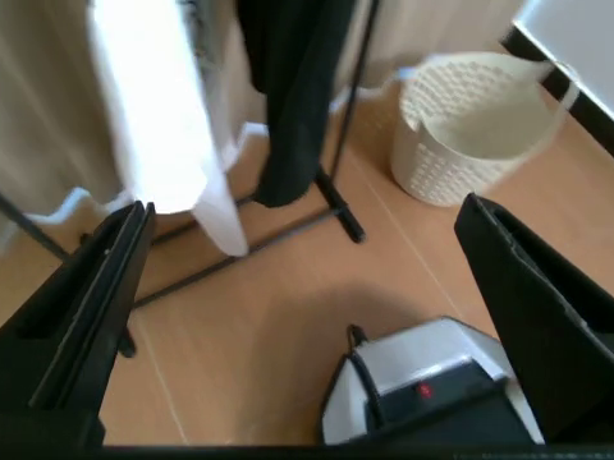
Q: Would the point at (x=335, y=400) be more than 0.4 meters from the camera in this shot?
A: Yep.
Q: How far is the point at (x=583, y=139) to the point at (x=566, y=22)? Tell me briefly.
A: approx 0.41 meters
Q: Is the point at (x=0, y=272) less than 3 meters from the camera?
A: Yep.
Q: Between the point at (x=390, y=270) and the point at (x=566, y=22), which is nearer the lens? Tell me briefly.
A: The point at (x=390, y=270).
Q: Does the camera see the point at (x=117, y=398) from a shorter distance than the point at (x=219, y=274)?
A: Yep.
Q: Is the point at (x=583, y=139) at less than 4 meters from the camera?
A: Yep.
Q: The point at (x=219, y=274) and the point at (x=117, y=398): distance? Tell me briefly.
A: ~0.43 meters
